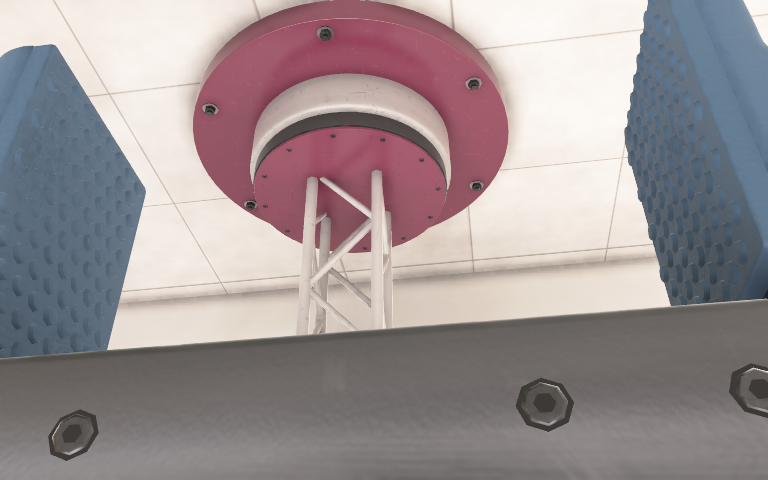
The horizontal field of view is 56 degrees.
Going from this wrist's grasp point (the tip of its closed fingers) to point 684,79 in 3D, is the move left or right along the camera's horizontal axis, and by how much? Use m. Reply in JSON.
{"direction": "right", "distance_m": 0.045}

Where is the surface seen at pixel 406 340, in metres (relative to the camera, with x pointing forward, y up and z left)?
(0.068, -0.009, -0.002)

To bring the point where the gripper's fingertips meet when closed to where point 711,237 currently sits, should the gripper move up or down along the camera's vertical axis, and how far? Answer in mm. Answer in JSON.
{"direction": "down", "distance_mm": 25}

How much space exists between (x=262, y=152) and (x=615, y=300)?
0.88 m

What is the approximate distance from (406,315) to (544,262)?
34.1cm

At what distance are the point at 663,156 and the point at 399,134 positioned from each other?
3.376ft

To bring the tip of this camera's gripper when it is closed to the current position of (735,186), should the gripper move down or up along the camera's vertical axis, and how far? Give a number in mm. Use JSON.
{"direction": "down", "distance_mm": 20}

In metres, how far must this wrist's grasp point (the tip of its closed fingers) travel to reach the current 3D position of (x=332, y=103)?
1.02

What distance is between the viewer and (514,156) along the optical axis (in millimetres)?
1393

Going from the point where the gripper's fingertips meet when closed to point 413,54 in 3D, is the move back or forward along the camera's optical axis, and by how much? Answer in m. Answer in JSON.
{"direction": "forward", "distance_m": 1.009}

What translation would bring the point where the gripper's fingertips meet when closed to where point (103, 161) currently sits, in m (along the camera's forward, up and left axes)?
(0.003, -0.012, 0.047)

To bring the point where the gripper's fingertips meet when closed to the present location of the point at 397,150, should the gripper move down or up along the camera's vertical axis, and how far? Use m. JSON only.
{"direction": "up", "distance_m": 0.115}

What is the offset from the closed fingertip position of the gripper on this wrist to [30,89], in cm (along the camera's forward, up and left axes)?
(-1.7, -0.3, 5.0)

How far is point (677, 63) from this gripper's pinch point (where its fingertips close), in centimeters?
5.3

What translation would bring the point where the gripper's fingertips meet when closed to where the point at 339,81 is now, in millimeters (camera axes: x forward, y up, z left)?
(1028, 226, 67)

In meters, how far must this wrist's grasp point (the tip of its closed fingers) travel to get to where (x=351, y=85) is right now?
1.05

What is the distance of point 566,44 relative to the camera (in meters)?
1.18

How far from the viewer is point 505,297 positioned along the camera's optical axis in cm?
165.7

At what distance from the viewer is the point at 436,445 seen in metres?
0.06

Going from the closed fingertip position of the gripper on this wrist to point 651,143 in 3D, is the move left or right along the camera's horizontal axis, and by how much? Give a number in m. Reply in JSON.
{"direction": "right", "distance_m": 0.047}
